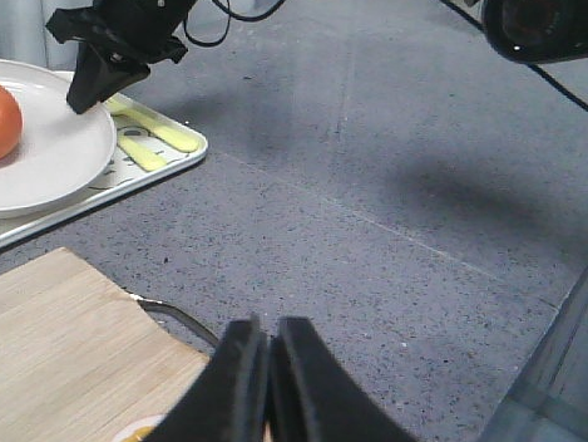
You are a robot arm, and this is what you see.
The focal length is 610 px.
The nearer to the camera, of the surface at (47, 140) and the surface at (420, 391), is the surface at (420, 391).
The nearer to the camera, of the surface at (564, 415) and the surface at (463, 369), is the surface at (463, 369).
The nearer to the camera, of the surface at (325, 127) and the surface at (79, 364), is the surface at (79, 364).
The surface at (533, 280) sits 19 in from the camera.
A straight line from the surface at (533, 280) to the surface at (47, 140) would be 17 in long.
